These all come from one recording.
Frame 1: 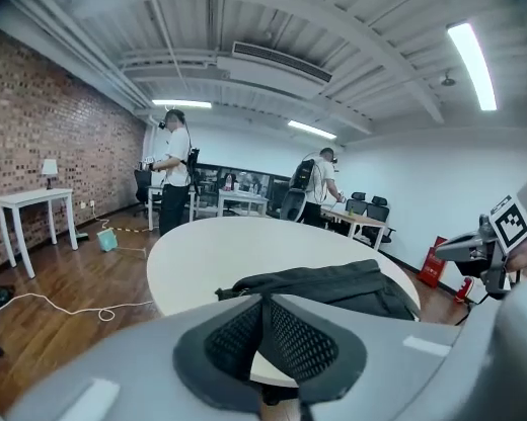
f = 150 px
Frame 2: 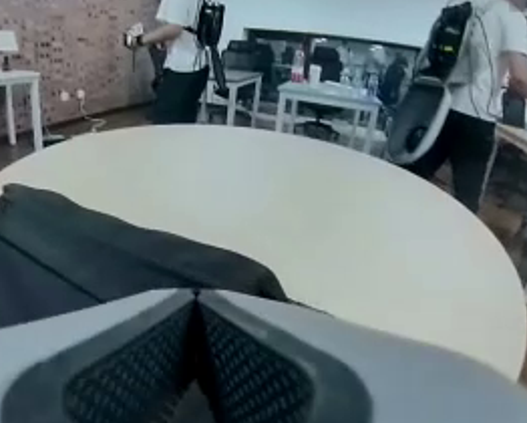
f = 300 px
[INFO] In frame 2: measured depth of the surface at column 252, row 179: 0.7 meters
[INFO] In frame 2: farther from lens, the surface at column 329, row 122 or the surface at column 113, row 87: the surface at column 329, row 122
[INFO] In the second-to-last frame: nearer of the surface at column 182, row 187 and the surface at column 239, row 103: the surface at column 182, row 187
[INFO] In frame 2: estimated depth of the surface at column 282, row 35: 4.0 meters
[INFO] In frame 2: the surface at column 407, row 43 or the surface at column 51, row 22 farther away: the surface at column 407, row 43
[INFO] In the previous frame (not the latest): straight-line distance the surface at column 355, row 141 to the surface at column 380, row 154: 0.9 meters
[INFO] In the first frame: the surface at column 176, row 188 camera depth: 1.4 meters
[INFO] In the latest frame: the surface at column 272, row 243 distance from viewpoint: 0.5 meters
